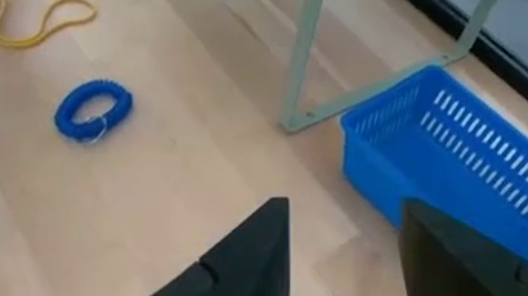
* **the blue basket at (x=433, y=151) range from camera:** 41 centimeters
* **the blue coil at (x=85, y=131) offset left or right of the gripper:** left by 17 centimeters
* **the blue coil at (x=85, y=131) offset from the gripper tips along pointing direction:** 24 centimeters
